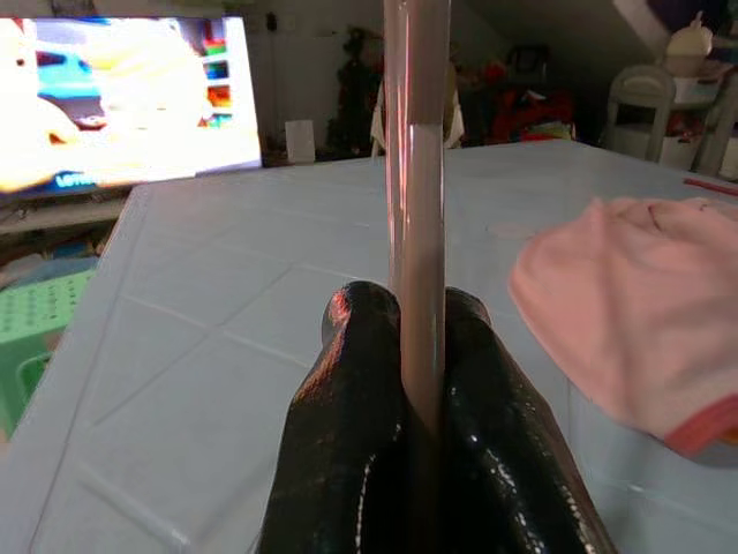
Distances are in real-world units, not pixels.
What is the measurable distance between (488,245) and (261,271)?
0.714 ft

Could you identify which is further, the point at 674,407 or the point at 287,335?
the point at 287,335

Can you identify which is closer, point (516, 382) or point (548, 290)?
point (516, 382)

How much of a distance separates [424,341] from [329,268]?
35.8 cm

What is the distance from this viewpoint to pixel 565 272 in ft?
0.947

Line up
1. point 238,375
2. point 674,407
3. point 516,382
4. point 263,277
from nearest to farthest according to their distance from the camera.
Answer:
1. point 516,382
2. point 674,407
3. point 238,375
4. point 263,277

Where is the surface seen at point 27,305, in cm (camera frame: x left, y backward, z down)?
(75.5, -101.3, 6.0)

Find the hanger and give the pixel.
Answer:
[414, 173]

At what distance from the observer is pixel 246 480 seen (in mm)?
215

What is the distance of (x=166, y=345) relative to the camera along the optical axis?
1.033ft

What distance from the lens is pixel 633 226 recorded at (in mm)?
278

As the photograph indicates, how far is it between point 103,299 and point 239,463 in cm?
23.2

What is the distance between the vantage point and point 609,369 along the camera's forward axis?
0.232 m

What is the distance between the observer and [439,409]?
64 millimetres

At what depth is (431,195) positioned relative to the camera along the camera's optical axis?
0.069m

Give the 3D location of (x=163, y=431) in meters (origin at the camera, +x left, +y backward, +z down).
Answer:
(0.110, -0.244, 0.080)

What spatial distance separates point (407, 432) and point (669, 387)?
0.639ft

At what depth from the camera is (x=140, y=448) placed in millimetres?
234
